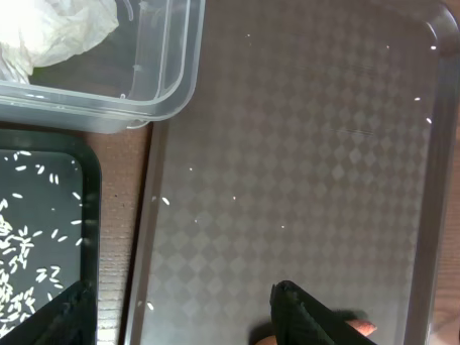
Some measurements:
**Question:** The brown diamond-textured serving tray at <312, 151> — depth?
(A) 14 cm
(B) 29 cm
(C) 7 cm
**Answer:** B

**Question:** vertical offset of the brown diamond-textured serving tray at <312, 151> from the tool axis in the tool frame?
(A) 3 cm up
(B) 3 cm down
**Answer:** B

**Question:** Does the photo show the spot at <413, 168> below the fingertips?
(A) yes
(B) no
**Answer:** B

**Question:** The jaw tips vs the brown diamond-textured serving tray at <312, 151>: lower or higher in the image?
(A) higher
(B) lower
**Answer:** B

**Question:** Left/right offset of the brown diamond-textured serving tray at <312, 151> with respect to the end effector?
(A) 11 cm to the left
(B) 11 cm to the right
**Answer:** B

